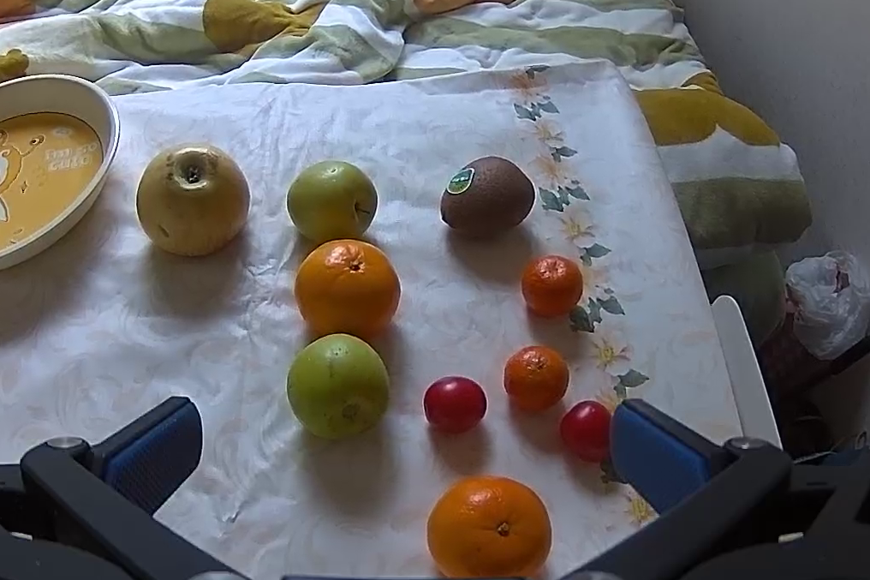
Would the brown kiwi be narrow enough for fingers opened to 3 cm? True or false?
False.
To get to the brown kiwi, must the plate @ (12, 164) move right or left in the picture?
right
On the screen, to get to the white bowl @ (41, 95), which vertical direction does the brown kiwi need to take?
up
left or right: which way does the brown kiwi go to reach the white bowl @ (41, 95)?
left
